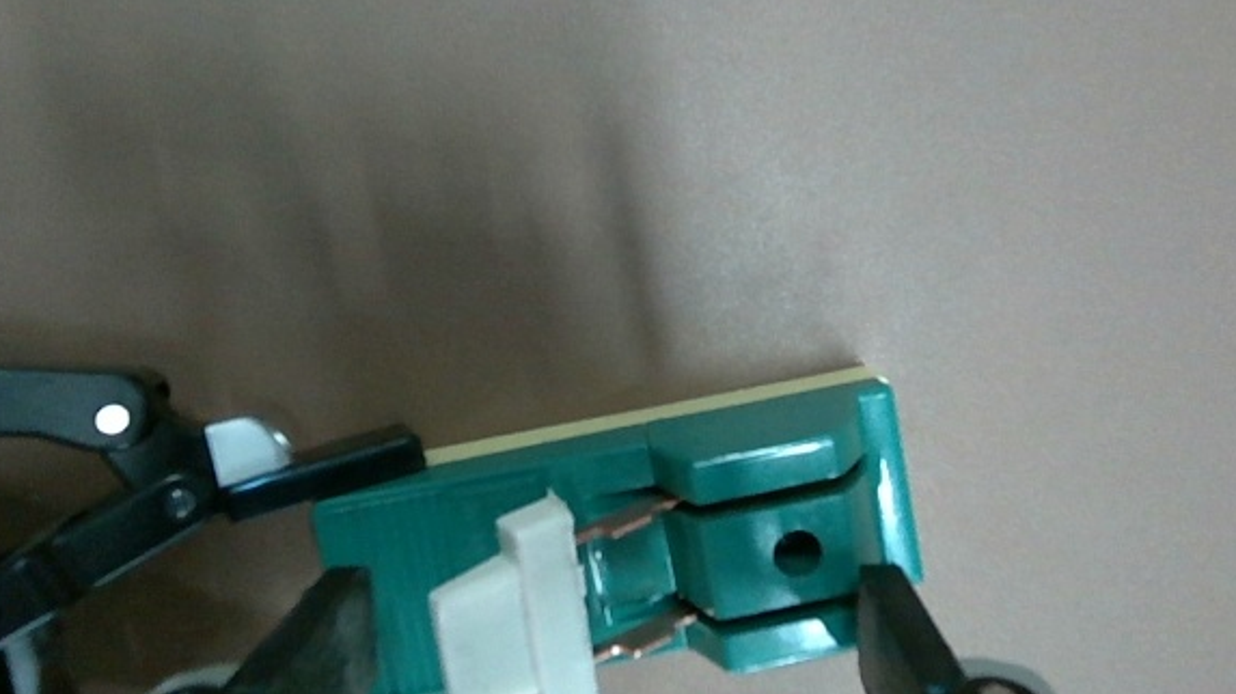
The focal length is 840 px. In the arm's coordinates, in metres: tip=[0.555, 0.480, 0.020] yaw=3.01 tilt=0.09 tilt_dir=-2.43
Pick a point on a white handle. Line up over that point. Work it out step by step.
White handle: pixel (512, 615)
Spot straight below the gripper: (612, 595)
Offset right in the image ≈ -0.016 m
Offset up in the image ≈ 0.007 m (measured in the arm's xy plane; from this camera angle, the point appears below the landing spot)
Image right, in the arm's axes = (cos(yaw), sin(yaw)) = (cos(3.01), sin(3.01)) = (-0.991, 0.131)
Image up, in the arm's axes = (-sin(yaw), cos(yaw)) = (-0.131, -0.991)
Move = offset right · image right + offset up · image up = -0.016 · (-0.991, 0.131) + 0.007 · (-0.131, -0.991) = (0.015, -0.009) m
New position = tip + move = (0.555, 0.480) + (0.015, -0.009) = (0.570, 0.471) m
Distance to move = √(0.015² + (-0.009)²) = 0.017 m
Lined up to begin with (within 0.02 m)? 0.017 < 0.02, so yes
